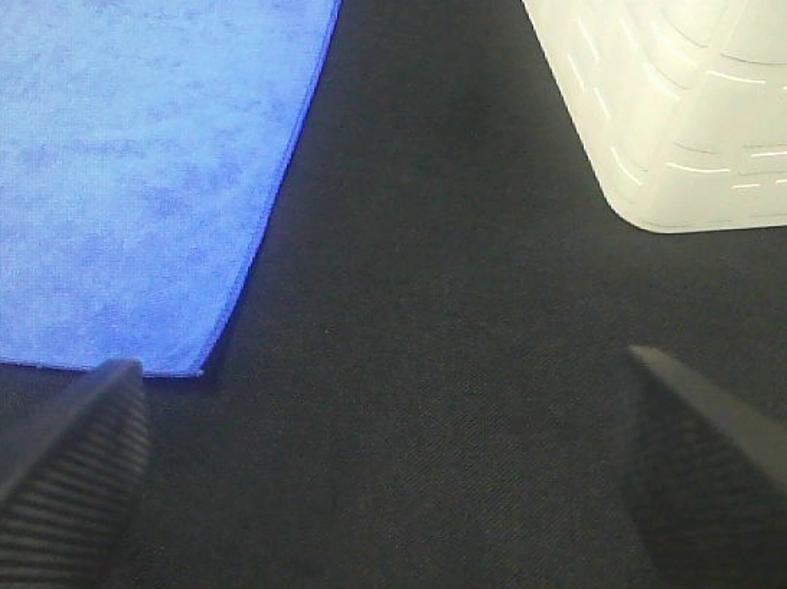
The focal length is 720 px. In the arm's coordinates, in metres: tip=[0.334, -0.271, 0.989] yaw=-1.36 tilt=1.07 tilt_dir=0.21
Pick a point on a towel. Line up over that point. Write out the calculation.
Towel: pixel (116, 143)
Going straight down, the gripper lands: below the picture
Gap right in the picture ~ -0.146 m
Gap up in the picture ~ 0.265 m
Picture right, in the arm's axes = (cos(yaw), sin(yaw)) = (cos(-1.36), sin(-1.36)) = (0.209, -0.978)
Picture up, in the arm's axes = (-sin(yaw), cos(yaw)) = (0.978, 0.209)
Move = gap right * picture right + gap up * picture up = -0.146 * (0.209, -0.978) + 0.265 * (0.978, 0.209) = (0.229, 0.198) m
New position = tip + move = (0.334, -0.271) + (0.229, 0.198) = (0.563, -0.073) m
Length of the move = sqrt(0.229**2 + 0.198**2) = 0.303 m
Lined up to begin with (within 0.02 m)? 0.303 >= 0.02, so no
